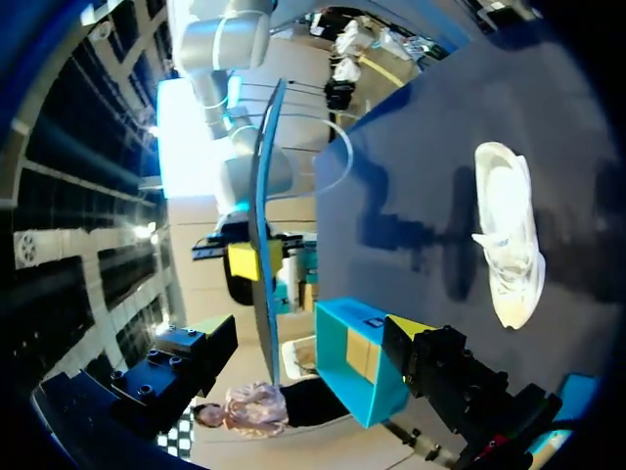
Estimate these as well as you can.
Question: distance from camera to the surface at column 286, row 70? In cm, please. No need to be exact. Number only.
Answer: 191

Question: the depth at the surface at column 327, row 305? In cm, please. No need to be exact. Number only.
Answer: 68

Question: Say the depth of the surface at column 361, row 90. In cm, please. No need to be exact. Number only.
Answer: 174

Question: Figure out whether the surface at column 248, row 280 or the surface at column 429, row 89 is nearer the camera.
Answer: surface at column 248, row 280

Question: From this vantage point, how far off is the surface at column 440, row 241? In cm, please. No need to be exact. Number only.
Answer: 39

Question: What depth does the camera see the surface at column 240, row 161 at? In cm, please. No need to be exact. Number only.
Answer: 39

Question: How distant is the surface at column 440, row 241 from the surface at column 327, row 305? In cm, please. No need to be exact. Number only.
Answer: 43

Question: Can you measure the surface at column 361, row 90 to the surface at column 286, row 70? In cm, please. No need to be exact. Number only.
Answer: 99

